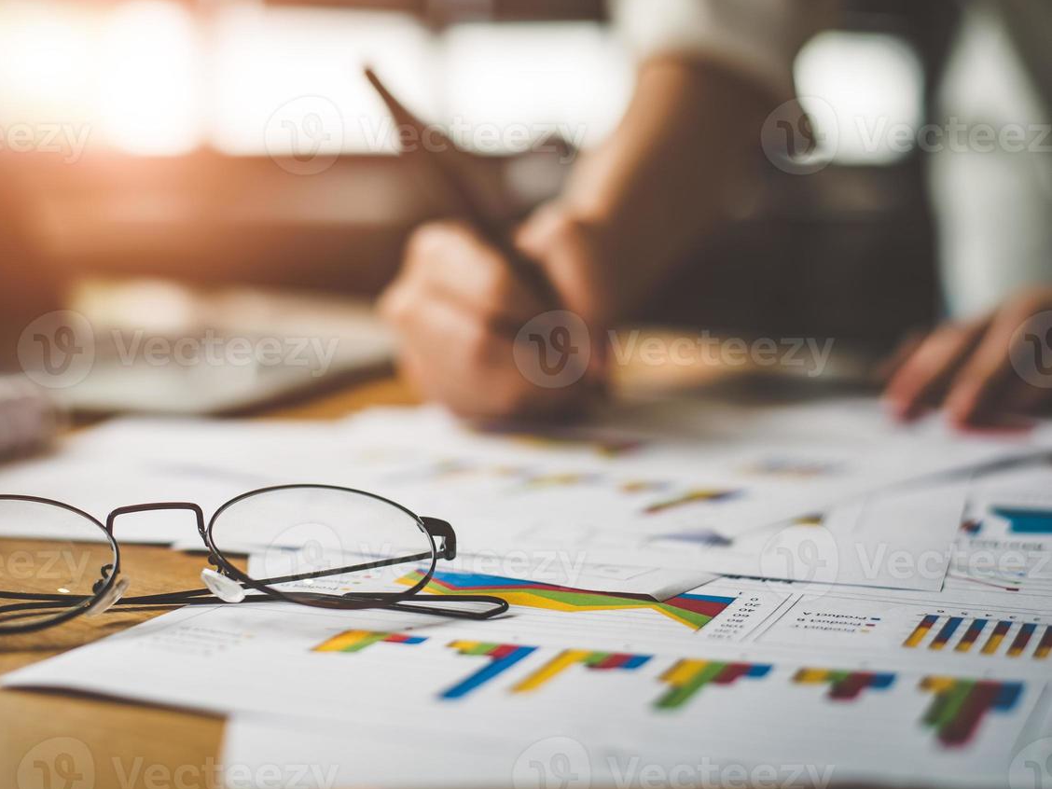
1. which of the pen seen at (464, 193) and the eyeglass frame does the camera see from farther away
The pen.
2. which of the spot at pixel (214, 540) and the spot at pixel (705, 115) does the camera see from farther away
The spot at pixel (705, 115).
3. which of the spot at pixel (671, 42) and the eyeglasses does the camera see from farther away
The spot at pixel (671, 42).
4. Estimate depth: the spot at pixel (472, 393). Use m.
0.513 metres.
